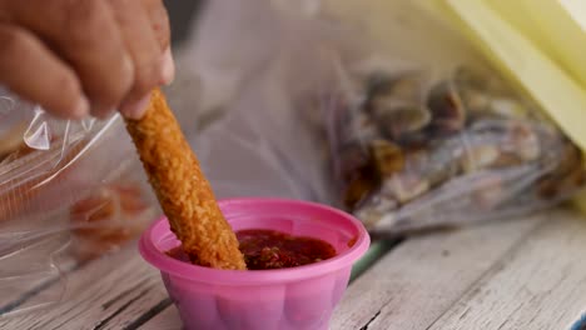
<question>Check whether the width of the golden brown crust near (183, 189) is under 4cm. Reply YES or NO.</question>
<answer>YES.</answer>
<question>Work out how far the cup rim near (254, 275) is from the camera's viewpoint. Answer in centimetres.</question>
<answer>Estimated at 40.9cm.</answer>
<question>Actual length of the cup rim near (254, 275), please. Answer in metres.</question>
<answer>Estimated 0.075m.</answer>
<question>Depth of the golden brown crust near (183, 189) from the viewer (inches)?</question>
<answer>About 16.2in from the camera.</answer>
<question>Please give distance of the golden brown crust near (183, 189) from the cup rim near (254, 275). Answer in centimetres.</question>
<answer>They're about 3.7cm apart.</answer>
